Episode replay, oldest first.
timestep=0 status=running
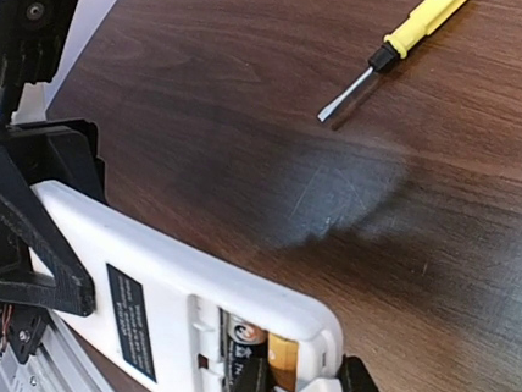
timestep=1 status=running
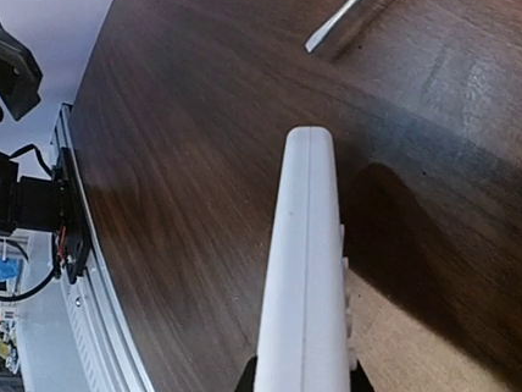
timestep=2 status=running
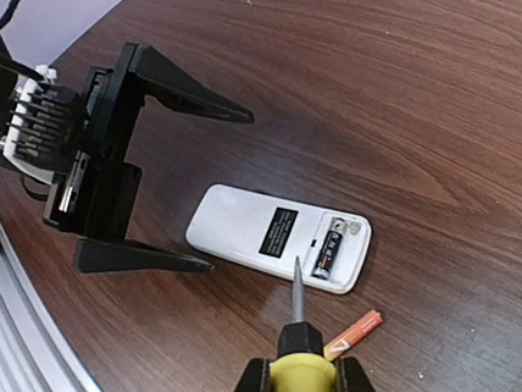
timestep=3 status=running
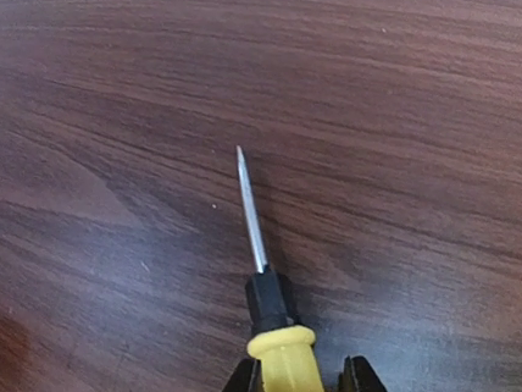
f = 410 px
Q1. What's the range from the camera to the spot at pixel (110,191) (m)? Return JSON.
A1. {"result_m": 0.163}

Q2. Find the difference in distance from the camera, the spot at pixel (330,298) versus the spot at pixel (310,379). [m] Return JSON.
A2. {"result_m": 0.030}

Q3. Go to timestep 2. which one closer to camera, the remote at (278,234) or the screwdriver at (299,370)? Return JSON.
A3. {"result": "screwdriver"}

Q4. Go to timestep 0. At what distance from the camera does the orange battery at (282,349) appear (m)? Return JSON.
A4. {"result_m": 0.083}

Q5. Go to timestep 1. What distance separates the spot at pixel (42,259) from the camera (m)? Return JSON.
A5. {"result_m": 0.579}

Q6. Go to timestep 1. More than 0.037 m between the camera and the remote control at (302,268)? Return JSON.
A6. {"result": true}

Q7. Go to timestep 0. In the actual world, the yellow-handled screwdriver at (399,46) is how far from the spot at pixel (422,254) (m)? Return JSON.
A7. {"result_m": 0.130}

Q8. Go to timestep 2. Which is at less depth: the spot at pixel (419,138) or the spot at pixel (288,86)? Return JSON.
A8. {"result": "spot at pixel (419,138)"}

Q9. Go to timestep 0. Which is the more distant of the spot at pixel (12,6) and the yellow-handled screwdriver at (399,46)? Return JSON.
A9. {"result": "yellow-handled screwdriver at (399,46)"}

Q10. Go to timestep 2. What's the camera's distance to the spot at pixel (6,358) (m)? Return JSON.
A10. {"result_m": 0.327}

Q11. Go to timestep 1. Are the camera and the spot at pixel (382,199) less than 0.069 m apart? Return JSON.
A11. {"result": false}

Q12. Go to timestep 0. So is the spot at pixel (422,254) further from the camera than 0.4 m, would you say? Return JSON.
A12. {"result": false}

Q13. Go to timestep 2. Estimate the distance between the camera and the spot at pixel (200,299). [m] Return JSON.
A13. {"result_m": 0.300}

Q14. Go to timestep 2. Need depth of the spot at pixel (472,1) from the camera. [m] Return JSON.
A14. {"result_m": 0.366}

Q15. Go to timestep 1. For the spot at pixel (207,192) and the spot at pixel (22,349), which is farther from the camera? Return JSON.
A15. {"result": "spot at pixel (22,349)"}

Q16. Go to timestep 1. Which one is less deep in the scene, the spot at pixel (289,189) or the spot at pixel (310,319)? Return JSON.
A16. {"result": "spot at pixel (310,319)"}

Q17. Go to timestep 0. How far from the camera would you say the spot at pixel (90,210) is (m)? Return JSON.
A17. {"result_m": 0.124}

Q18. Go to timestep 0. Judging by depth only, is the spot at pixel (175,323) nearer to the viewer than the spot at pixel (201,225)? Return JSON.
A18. {"result": true}

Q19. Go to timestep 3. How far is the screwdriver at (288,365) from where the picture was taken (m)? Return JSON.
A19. {"result_m": 0.097}

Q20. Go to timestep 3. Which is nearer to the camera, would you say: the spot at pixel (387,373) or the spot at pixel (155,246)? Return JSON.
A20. {"result": "spot at pixel (387,373)"}

